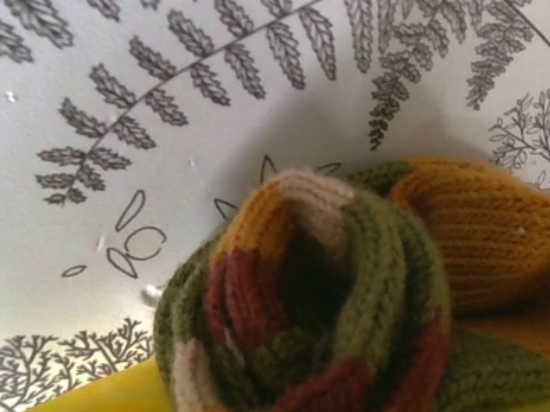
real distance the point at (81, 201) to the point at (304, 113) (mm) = 31
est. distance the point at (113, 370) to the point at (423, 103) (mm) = 66
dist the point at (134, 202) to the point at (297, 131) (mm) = 24
